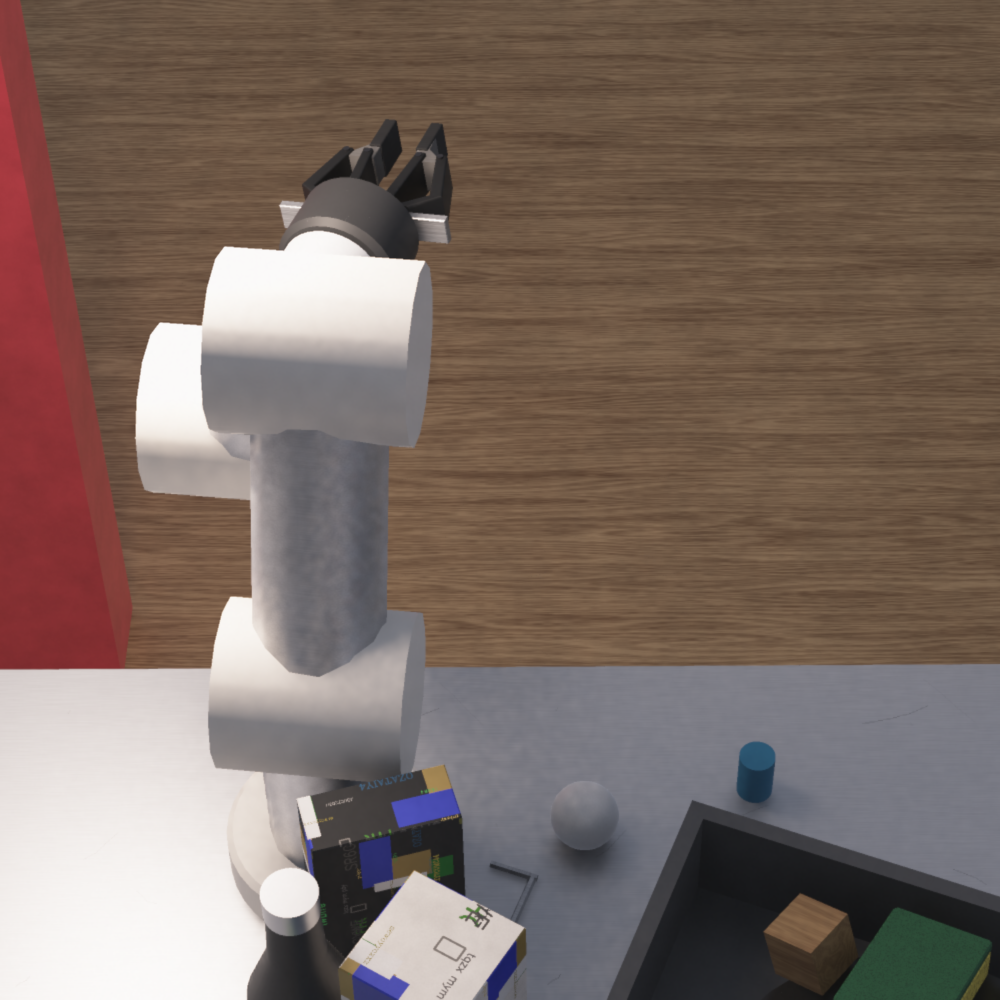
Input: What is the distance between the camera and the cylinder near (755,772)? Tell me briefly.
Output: About 1.59 m.
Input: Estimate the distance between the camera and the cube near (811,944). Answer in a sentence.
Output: It's 1.45 m away.
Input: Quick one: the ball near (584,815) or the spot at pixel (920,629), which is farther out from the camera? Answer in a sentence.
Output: The spot at pixel (920,629), it's more distant.
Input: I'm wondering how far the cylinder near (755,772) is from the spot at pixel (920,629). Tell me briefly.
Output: Around 1.26 m, point to point.
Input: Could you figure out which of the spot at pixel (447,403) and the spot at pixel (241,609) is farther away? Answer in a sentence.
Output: The spot at pixel (447,403) lies farther out.
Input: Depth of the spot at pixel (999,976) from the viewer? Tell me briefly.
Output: 1.51 m, roughly.
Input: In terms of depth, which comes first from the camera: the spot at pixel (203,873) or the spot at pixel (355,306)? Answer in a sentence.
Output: The spot at pixel (355,306) is closer.
